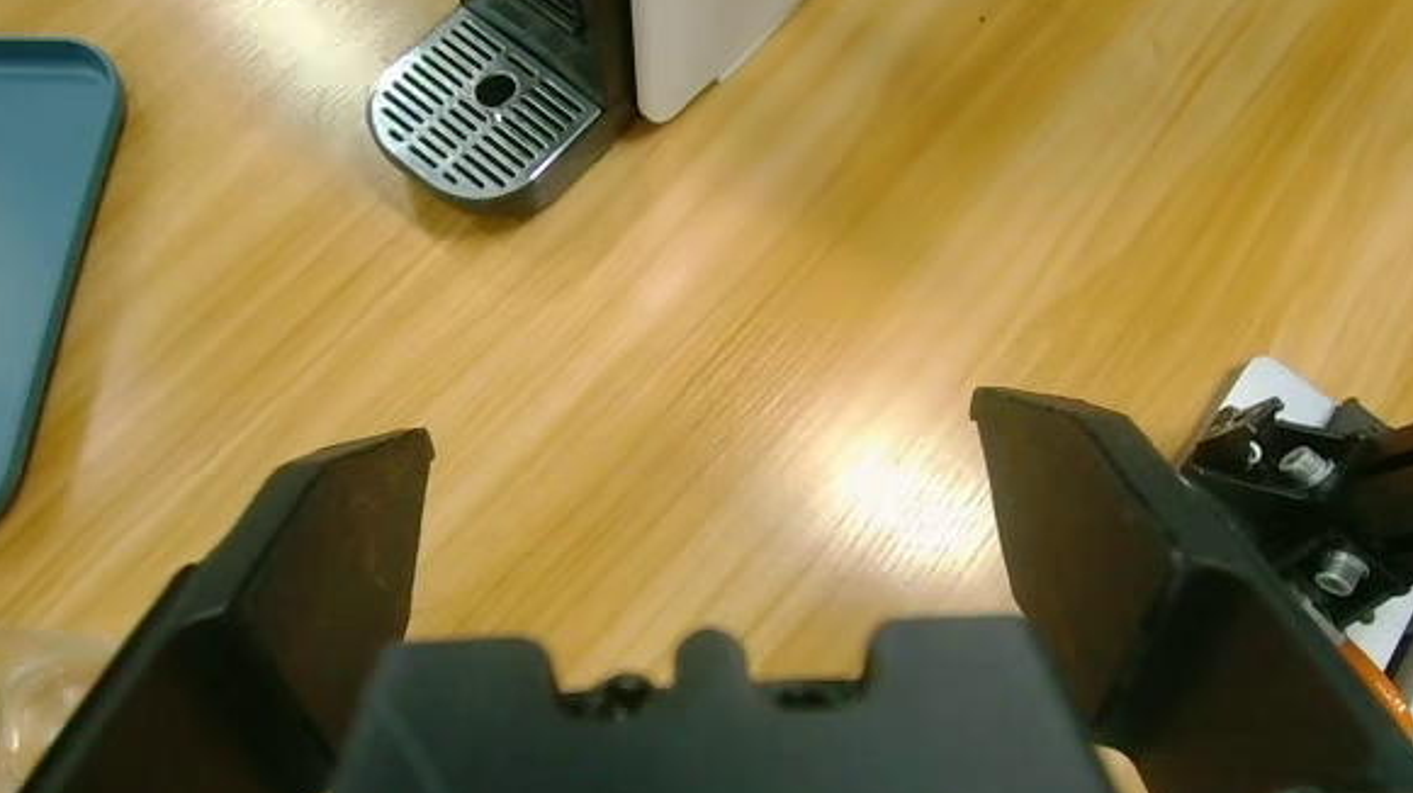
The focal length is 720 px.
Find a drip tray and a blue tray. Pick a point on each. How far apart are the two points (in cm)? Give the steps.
Drip tray: pixel (473, 113), depth ≈ 30.8 cm
Blue tray: pixel (13, 117), depth ≈ 32.1 cm
Offset in the image plane ≈ 21.8 cm
Depth offset = 32.1 - 30.8 = 1.3 cm
Straight-line distance = √(offset in the image plane² + depth offset²) = √(21.8² + 1.3²) = 21.8 cm
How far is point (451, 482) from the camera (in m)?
0.295
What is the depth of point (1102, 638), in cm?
8.5
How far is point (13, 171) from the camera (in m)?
0.315
